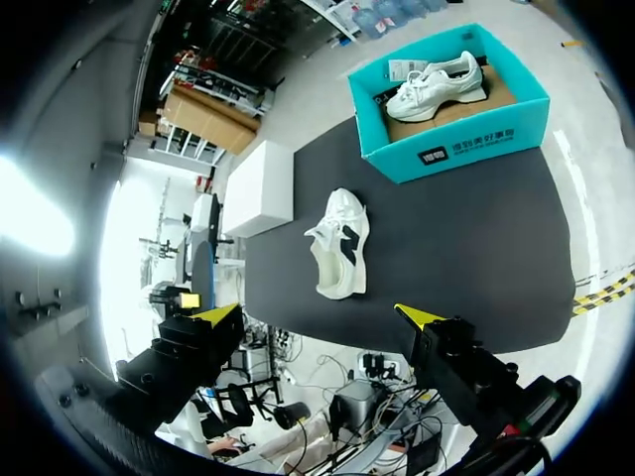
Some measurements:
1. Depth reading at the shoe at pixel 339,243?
The shoe at pixel 339,243 lies at roughly 0.487 meters from the camera.
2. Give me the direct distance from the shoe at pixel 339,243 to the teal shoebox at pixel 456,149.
The distance separating the shoe at pixel 339,243 and the teal shoebox at pixel 456,149 is roughly 0.331 meters.
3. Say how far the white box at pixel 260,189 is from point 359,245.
Between the white box at pixel 260,189 and point 359,245, the distance is 0.390 meters.
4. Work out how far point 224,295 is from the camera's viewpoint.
Along the camera's viewing axis, point 224,295 is 3.122 meters out.
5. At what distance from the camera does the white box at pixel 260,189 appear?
Measured from the camera, the white box at pixel 260,189 is 0.689 meters away.
